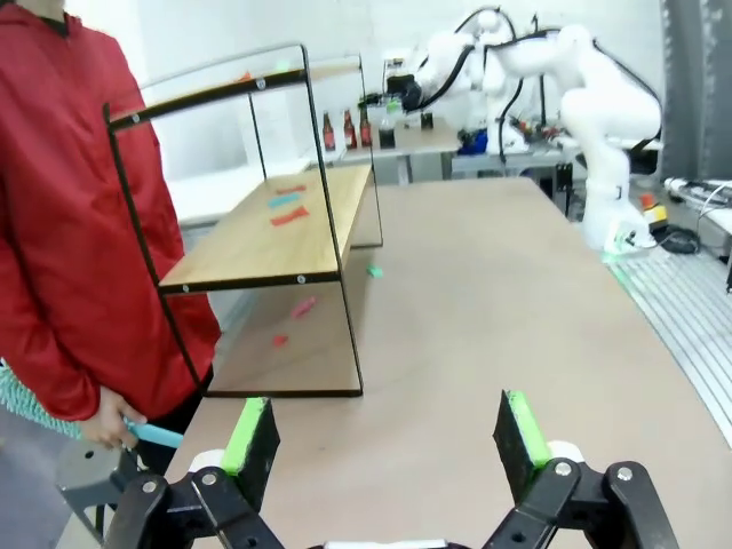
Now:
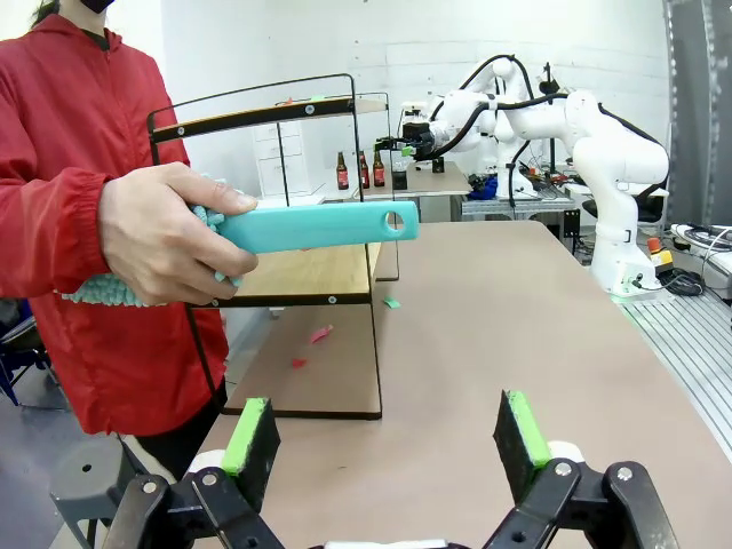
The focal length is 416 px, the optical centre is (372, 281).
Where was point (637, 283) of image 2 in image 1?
[630, 240]
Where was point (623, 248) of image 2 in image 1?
[615, 205]
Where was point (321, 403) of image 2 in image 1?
[303, 381]
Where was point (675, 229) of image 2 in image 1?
[669, 184]
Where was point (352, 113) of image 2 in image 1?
[306, 84]
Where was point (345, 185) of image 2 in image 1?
[332, 147]
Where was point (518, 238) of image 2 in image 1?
[507, 197]
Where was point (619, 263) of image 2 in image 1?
[611, 220]
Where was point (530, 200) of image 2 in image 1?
[521, 155]
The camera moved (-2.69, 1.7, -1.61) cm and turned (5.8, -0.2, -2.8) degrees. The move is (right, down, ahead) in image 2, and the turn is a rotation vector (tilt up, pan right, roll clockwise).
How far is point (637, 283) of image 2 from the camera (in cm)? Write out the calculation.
In image 1: (630, 240)
Lens distortion: too large to triangulate
Depth ≈ 93.2 cm
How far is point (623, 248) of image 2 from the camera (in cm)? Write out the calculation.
In image 1: (615, 205)
Lens distortion: too large to triangulate
Depth ≈ 91.4 cm
